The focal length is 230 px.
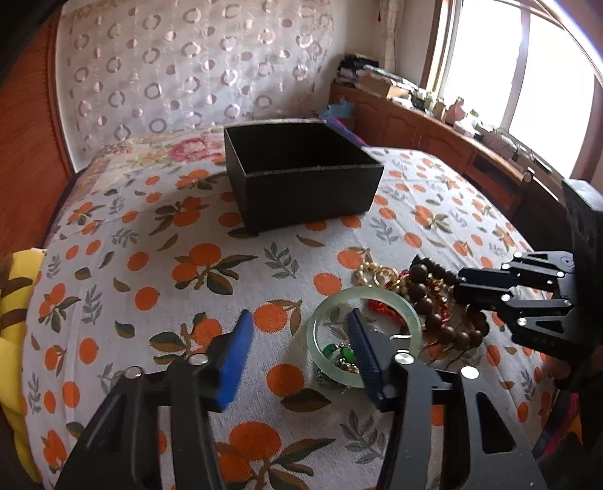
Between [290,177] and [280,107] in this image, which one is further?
[280,107]

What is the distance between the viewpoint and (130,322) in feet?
0.415

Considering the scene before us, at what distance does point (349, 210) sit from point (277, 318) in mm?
127

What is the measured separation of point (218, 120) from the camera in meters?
1.674

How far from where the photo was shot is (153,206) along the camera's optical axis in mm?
209

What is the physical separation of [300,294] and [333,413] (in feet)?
0.274

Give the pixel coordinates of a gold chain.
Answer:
(377, 273)

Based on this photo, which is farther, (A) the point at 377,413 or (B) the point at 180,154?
(B) the point at 180,154

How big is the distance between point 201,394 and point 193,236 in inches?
6.11

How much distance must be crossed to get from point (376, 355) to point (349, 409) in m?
0.061

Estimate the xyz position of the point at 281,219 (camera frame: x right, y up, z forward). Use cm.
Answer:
(-1.7, 3.1, 19.4)

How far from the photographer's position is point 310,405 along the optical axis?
0.367 ft

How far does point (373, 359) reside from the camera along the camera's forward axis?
0.254ft

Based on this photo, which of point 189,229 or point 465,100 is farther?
point 465,100

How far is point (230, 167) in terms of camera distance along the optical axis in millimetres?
218

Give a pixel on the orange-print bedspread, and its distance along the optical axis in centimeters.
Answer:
(150, 271), 15.7 centimeters

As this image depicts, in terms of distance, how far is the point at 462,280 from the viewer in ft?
0.538

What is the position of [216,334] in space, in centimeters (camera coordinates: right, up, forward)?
(-5.4, -4.9, 13.4)

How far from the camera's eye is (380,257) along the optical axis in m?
0.194
